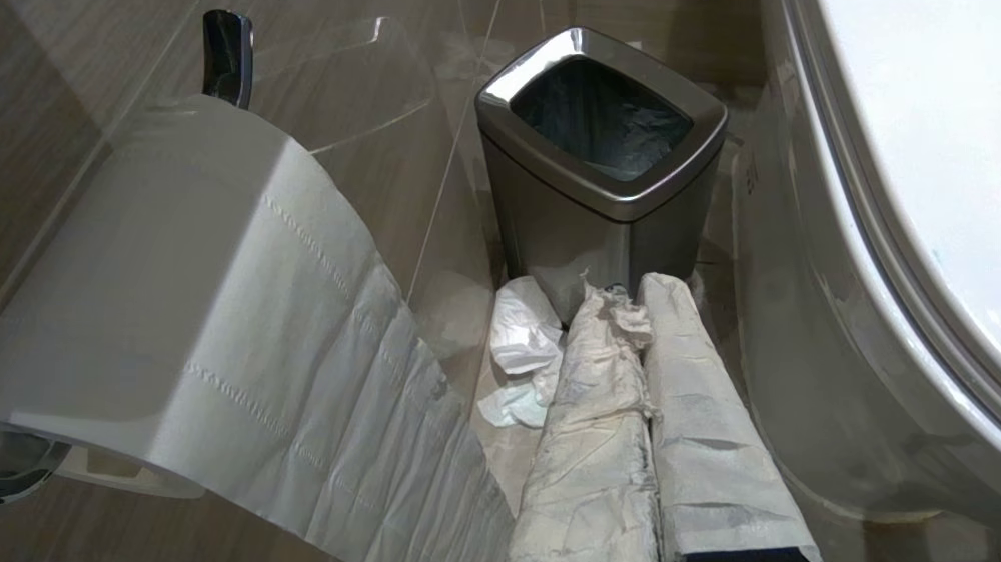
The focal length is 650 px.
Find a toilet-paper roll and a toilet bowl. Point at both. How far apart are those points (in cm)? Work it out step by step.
Toilet-paper roll: pixel (205, 350), depth ≈ 16.2 cm
Toilet bowl: pixel (971, 177), depth ≈ 37.5 cm
Difference in the image plane ≈ 33.9 cm
Depth difference = 37.5 − 16.2 = 21.3 cm
Distance = √(difference in the image plane² + depth difference²) = √(33.9² + 21.3²) = 40.0 cm
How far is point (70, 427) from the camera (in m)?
0.15
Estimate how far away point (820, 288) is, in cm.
45.0
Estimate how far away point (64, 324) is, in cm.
15.4
